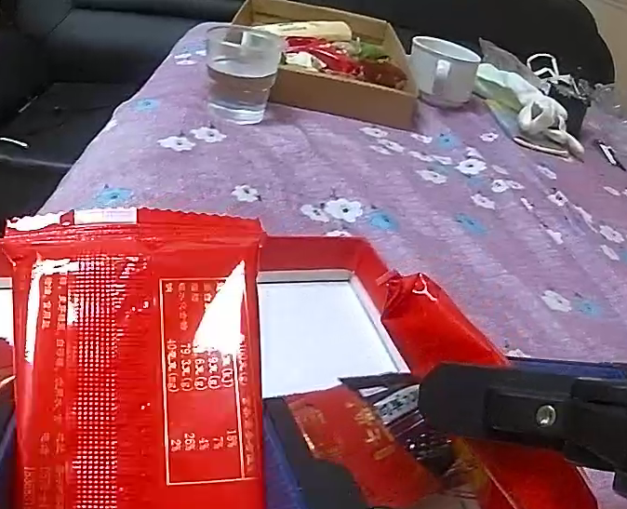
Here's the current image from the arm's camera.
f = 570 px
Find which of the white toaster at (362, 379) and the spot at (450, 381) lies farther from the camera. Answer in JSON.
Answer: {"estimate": null}
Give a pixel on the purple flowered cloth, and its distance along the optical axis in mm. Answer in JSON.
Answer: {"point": [490, 232], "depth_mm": 435}
